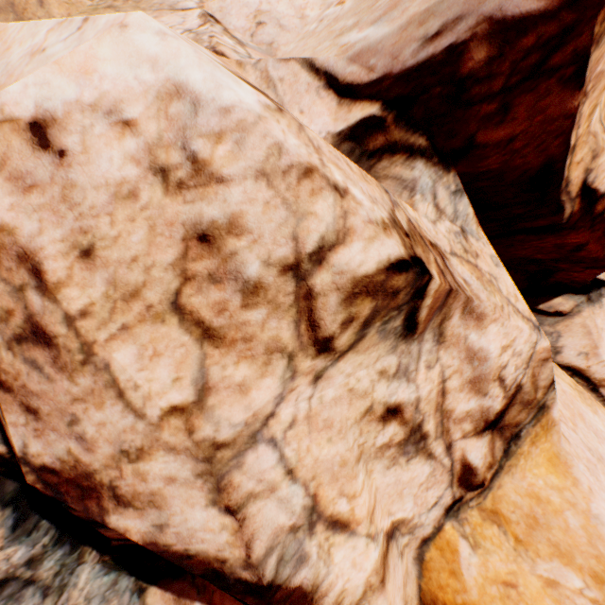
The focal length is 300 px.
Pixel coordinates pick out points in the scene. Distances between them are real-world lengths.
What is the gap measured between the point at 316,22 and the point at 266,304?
728cm

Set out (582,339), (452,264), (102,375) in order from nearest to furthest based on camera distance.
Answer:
(102,375)
(452,264)
(582,339)

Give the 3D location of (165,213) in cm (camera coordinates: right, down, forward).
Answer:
(-147, -96, 325)

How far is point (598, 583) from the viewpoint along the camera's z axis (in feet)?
16.3

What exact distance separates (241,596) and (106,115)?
6035mm

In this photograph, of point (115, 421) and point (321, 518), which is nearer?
point (115, 421)

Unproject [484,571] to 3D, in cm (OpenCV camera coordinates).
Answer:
(328, 484, 545)

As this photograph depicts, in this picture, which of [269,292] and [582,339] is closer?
[269,292]

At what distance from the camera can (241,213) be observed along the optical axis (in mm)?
3355

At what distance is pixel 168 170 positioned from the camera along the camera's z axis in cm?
322

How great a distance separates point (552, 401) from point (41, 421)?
857 centimetres

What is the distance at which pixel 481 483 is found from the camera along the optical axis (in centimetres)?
587

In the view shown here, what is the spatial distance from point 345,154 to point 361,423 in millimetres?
4560

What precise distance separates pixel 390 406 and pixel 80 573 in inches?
343

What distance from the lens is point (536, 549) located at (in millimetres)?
5430

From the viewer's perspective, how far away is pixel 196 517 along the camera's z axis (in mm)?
3924

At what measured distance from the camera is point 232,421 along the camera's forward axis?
3.73m

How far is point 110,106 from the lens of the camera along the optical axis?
10.2 feet

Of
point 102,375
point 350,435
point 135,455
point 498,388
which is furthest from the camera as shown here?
point 498,388

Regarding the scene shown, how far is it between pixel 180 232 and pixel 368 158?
3661 millimetres

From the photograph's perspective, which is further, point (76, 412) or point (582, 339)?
point (582, 339)

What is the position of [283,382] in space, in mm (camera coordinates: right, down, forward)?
(-240, 988, 3742)

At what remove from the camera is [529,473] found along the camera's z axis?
601 centimetres
